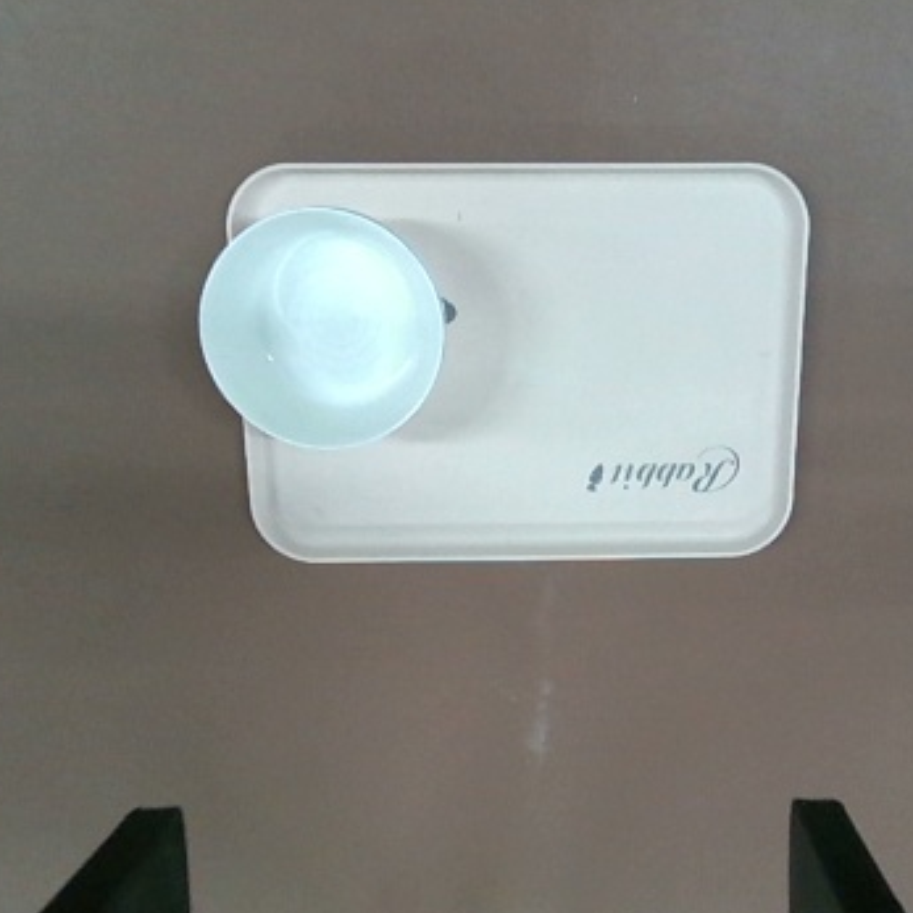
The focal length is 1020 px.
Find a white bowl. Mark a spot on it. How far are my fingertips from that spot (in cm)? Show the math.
Where the fingertips would meet: at (494, 823), depth ≈ 16.4 cm
White bowl: at (319, 306), depth ≈ 53.6 cm
Ahead = object depth - fingertip depth = 53.6 - 16.4 = 37.2 cm
Right of the fingertips ≈ -11.5 cm
Down from the fingertips ≈ -13.1 cm
Distance = sqrt(ahead^2 + right^2 + down^2) = sqrt(37.2^2 + (-11.5)^2 + (-13.1)^2) = 41.1 cm
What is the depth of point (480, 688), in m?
0.62
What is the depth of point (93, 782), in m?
0.63
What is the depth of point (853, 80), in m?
0.53
